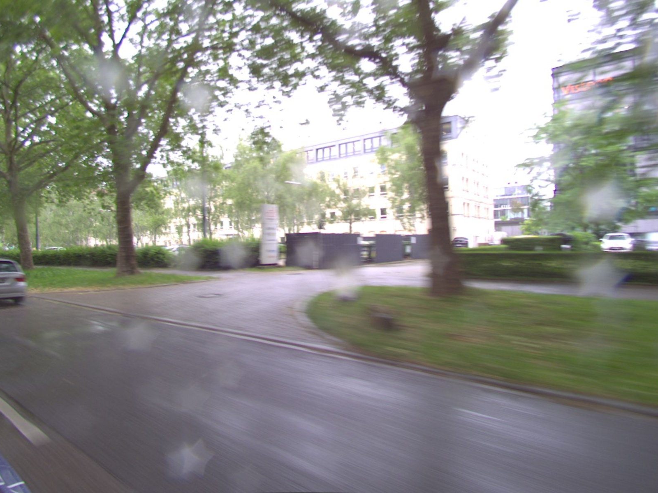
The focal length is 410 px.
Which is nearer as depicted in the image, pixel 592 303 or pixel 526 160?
pixel 592 303

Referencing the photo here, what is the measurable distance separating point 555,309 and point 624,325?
1.13 m

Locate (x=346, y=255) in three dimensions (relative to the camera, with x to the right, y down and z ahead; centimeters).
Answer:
(92, 48, 2297)

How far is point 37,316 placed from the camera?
8.96 metres

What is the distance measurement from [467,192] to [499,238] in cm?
988

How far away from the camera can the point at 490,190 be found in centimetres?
7389

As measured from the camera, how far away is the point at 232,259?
21543mm

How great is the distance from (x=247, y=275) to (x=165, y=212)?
37.9 metres

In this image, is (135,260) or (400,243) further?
(400,243)

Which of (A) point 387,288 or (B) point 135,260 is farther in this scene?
(B) point 135,260

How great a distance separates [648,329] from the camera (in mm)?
5952

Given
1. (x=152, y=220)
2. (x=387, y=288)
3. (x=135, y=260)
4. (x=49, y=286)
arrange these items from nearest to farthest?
1. (x=387, y=288)
2. (x=49, y=286)
3. (x=135, y=260)
4. (x=152, y=220)

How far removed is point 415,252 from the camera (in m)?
30.6

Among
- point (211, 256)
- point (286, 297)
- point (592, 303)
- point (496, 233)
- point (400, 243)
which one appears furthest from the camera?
point (496, 233)

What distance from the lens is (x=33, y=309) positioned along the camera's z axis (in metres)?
9.81

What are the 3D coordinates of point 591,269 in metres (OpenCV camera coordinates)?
(7.30, 0.62, 11.86)

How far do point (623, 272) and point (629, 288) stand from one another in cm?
211

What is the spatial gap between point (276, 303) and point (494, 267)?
24.5 ft

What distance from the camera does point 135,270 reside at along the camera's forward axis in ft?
60.9

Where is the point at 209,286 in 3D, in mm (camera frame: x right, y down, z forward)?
(-4131, 1340, 13888)

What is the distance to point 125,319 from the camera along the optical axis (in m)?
18.1

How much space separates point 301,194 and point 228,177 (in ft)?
28.2

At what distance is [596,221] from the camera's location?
41.2 metres
